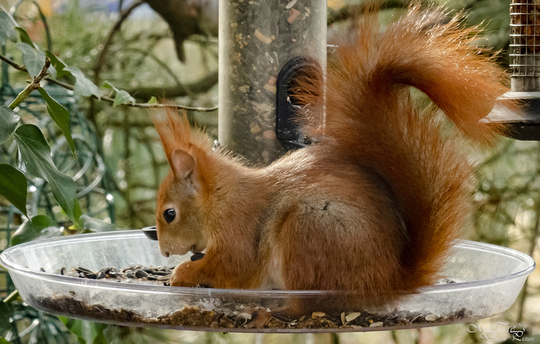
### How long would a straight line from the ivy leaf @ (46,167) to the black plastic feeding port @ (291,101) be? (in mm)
Approximately 184 mm

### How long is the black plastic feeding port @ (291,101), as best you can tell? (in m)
Approximately 0.066 m

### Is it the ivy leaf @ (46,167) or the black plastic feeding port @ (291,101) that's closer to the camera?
The ivy leaf

